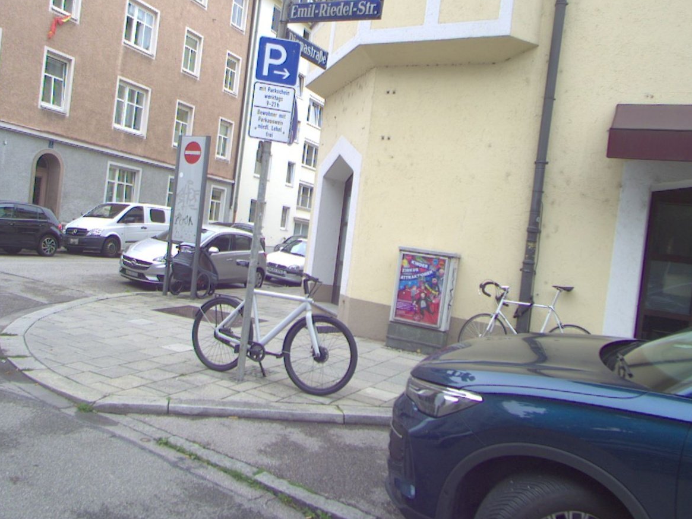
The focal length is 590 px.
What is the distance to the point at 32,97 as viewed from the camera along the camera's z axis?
20.0m

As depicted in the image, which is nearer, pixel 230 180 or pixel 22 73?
pixel 22 73

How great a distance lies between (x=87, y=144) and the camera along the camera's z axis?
22.2 meters

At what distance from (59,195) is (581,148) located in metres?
19.7

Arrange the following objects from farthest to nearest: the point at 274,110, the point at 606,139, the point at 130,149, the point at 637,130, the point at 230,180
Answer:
the point at 230,180 → the point at 130,149 → the point at 606,139 → the point at 637,130 → the point at 274,110

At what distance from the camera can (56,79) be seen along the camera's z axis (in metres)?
21.0

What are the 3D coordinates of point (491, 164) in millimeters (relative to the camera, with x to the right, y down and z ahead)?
(1899, -1218, 7935)

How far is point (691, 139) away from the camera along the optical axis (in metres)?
6.32

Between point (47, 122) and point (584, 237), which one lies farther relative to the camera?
point (47, 122)

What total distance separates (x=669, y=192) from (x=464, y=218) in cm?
239

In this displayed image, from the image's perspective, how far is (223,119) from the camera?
30.3 meters

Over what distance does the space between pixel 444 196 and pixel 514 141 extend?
112cm

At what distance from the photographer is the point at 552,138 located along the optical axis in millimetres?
7580

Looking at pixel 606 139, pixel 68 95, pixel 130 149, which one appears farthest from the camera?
pixel 130 149

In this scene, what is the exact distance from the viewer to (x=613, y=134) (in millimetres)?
6655

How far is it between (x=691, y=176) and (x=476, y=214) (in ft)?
7.86

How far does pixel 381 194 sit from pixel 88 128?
1800 cm

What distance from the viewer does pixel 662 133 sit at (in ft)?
21.1

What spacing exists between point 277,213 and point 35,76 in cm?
1804

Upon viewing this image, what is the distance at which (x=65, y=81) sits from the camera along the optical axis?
843 inches

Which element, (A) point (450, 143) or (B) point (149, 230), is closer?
(A) point (450, 143)

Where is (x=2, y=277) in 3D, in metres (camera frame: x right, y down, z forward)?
(-6.58, 0.34, 10.70)

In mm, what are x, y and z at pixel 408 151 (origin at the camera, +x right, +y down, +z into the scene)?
(867, -1474, 8391)
